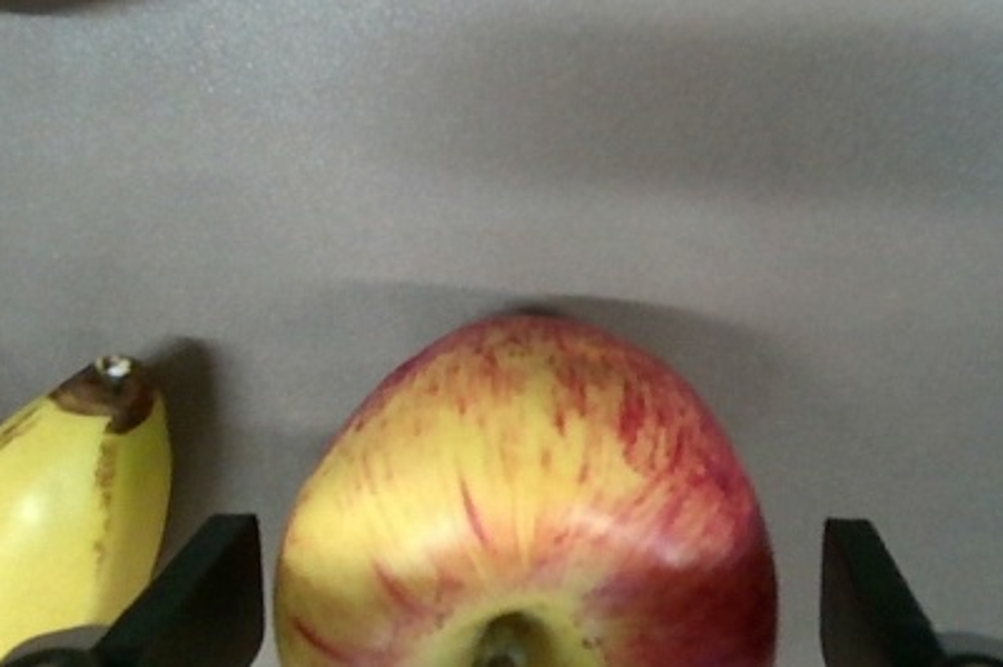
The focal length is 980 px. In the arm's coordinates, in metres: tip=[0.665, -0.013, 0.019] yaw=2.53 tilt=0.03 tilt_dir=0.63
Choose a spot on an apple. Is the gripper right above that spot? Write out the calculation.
Apple: pixel (522, 570)
Spot straight below the gripper: (541, 573)
Error right in the picture: about 0.001 m
Error up in the picture: about 0.023 m
Picture right, in the arm's axes = (cos(yaw), sin(yaw)) = (cos(2.53), sin(2.53)) = (-0.819, 0.574)
Picture up, in the arm's axes = (-sin(yaw), cos(yaw)) = (-0.574, -0.819)
Move = error right * picture right + error up * picture up = 0.001 * (-0.819, 0.574) + 0.023 * (-0.574, -0.819) = (-0.014, -0.018) m
Target = tip + move = (0.665, -0.013) + (-0.014, -0.018) = (0.651, -0.031) m
Length of the move = sqrt((-0.014)^2 + (-0.018)^2) = 0.023 m
Lined up (within 0.02 m)? 0.023 >= 0.02, so no
